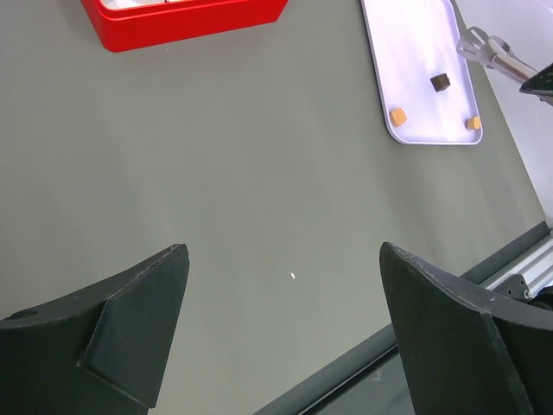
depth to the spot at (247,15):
43.9 cm
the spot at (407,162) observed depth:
53.4 cm
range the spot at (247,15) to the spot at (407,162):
31.7 cm
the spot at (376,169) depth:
50.5 cm
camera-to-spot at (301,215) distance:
44.0 cm
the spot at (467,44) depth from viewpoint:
53.1 cm
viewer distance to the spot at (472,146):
60.8 cm
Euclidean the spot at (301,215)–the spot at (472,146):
38.1 cm
